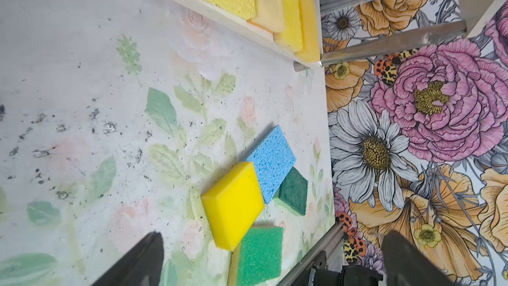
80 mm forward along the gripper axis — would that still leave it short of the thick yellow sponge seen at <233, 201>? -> yes
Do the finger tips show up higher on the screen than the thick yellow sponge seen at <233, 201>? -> no
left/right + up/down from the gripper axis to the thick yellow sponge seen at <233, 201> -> left: 52 mm, down: 145 mm
